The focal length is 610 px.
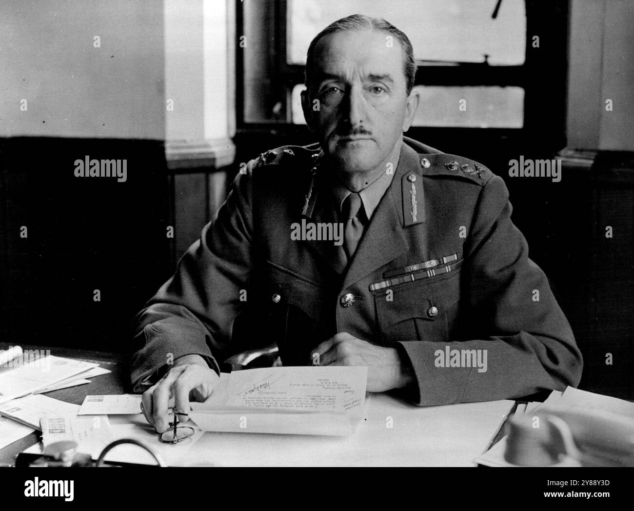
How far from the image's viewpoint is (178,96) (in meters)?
1.73

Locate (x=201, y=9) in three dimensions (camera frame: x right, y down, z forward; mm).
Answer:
(-284, -604, 1495)

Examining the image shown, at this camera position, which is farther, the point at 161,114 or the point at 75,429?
the point at 161,114

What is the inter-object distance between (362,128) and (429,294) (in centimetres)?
37

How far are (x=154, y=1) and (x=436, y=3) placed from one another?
0.71m

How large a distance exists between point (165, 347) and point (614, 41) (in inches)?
43.6

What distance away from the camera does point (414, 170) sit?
52.1 inches

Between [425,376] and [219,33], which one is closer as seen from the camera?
[425,376]

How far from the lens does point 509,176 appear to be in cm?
152

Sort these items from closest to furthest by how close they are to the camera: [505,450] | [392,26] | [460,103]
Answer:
[505,450] → [392,26] → [460,103]

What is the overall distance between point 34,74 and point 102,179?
486 millimetres

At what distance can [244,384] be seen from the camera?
1037 millimetres

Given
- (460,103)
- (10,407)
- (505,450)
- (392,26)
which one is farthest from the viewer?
(460,103)

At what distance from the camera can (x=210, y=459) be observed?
2.92 ft

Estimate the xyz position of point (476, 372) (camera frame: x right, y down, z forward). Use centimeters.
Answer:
(28, 20, 106)

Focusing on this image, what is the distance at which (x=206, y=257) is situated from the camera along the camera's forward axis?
1355 millimetres

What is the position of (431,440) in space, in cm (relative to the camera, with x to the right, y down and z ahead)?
(17, 28, 93)

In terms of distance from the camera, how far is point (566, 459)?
0.91 meters

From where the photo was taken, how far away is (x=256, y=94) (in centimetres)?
172

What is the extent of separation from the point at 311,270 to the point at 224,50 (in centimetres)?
73

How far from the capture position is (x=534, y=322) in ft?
3.80

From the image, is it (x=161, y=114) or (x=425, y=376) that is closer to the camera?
(x=425, y=376)

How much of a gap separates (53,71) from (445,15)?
938 mm
